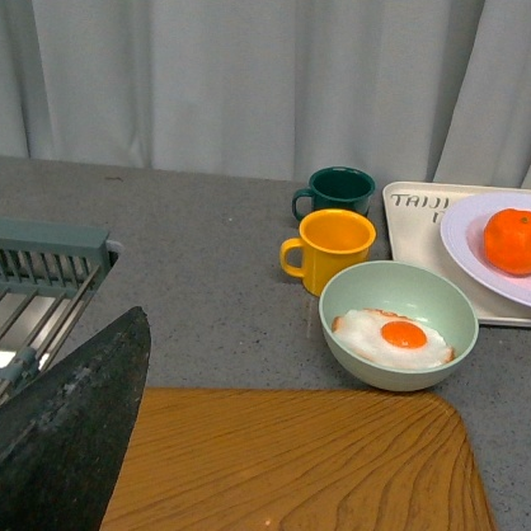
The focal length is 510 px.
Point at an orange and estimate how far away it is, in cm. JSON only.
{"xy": [518, 241], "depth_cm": 53.8}
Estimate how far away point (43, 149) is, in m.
0.763
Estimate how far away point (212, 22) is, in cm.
61.1
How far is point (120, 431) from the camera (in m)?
0.086
